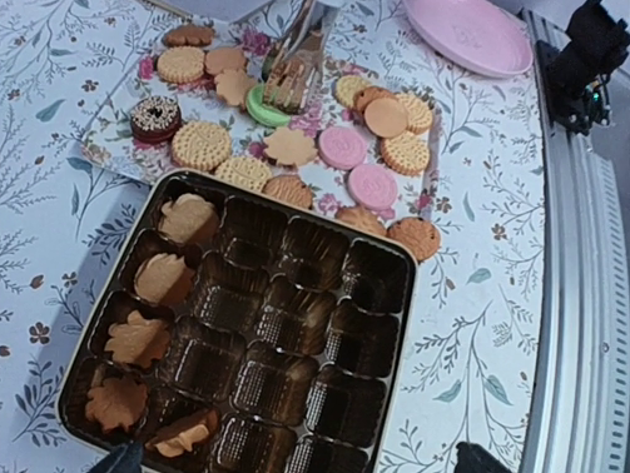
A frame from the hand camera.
From this vantage point, how far off is point x=410, y=200 (metres)? The camera is 0.37 m from point x=410, y=200.
For this photo, is point x=266, y=347 or point x=447, y=234 closer to the camera? Looks like point x=266, y=347.
Determine whether point x=8, y=170 or point x=590, y=225 is closer to the camera. Point x=8, y=170.
What's the depth of point x=441, y=335 in this frame (metres)? Approximately 0.32 m.
So how far away from us is point x=422, y=305 in this picture (metres)? I'd say 0.33 m.
Please give distance of point x=266, y=347 from point x=447, y=234. (in metres) I get 0.19 m.
